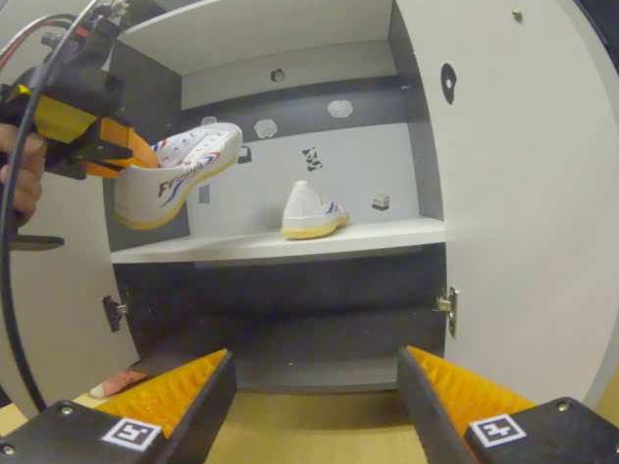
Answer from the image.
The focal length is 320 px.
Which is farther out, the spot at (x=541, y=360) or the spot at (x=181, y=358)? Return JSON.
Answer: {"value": "spot at (x=181, y=358)"}
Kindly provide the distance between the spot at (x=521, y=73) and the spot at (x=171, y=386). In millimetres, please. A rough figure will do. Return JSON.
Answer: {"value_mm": 231}
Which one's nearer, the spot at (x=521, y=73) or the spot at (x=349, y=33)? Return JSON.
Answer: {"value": "spot at (x=521, y=73)"}
